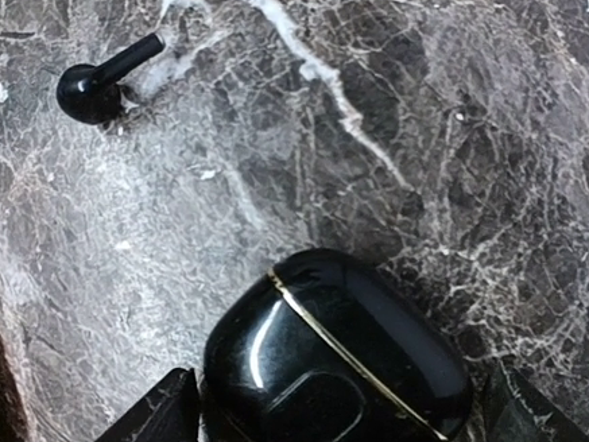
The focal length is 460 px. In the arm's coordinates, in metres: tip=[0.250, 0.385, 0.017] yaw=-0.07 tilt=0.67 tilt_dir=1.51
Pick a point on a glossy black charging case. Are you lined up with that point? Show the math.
Glossy black charging case: at (330, 372)
Spot straight below the gripper: (341, 395)
Offset right in the image: about -0.002 m
Offset up in the image: about 0.009 m
Image right, in the arm's axes = (cos(yaw), sin(yaw)) = (cos(-0.07), sin(-0.07)) = (0.998, -0.070)
Image up, in the arm's axes = (-sin(yaw), cos(yaw)) = (0.070, 0.998)
Move = offset right * image right + offset up * image up = -0.002 * (0.998, -0.070) + 0.009 * (0.070, 0.998) = (-0.001, 0.009) m
Goal = tip + move = (0.250, 0.385) + (-0.001, 0.009) = (0.249, 0.394) m
Distance to move = sqrt((-0.001)^2 + 0.009^2) = 0.009 m
Lined up (within 0.02 m)? 0.009 < 0.02, so yes
